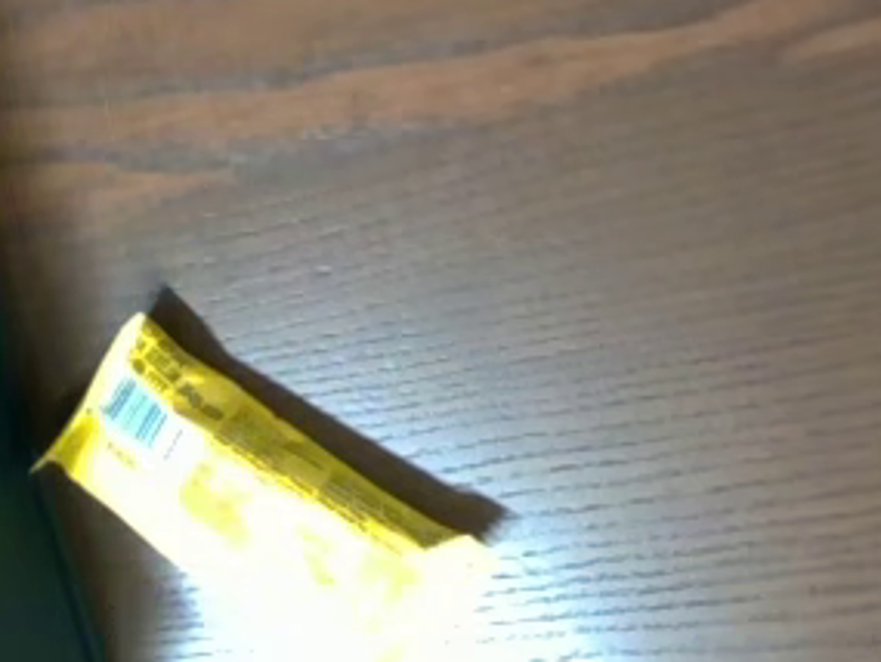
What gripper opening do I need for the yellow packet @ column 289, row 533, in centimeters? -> 4.8 cm
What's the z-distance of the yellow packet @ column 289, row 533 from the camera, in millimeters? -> 263 mm
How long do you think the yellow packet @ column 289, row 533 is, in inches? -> 4.4 in
